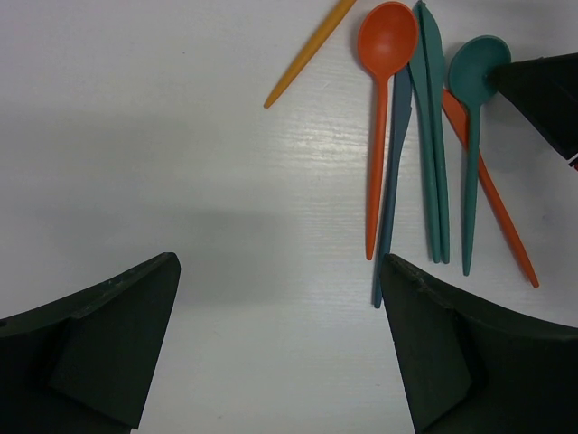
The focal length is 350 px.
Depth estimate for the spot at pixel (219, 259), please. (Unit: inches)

10.1in

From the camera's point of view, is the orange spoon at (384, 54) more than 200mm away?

yes

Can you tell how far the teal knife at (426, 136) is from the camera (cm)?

25.5cm

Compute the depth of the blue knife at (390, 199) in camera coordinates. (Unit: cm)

26.1cm

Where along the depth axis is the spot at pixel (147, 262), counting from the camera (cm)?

13.0cm

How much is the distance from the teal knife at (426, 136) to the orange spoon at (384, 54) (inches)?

2.6in

